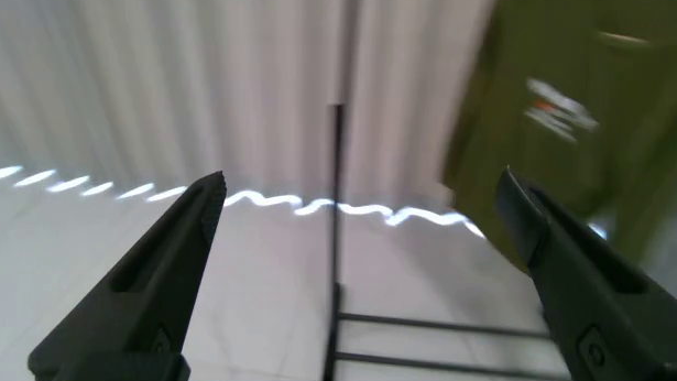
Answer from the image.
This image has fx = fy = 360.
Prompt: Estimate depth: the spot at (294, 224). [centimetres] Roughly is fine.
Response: 157 centimetres

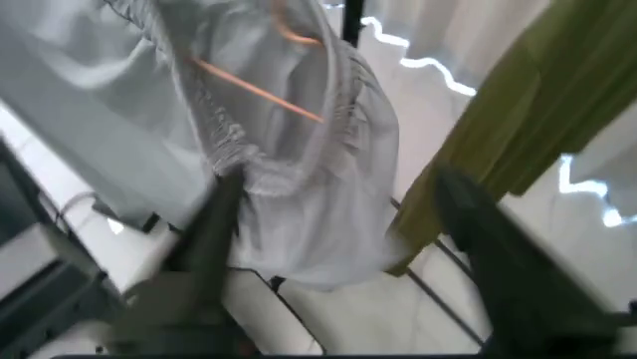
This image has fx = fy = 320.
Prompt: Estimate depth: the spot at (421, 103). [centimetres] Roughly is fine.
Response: 133 centimetres

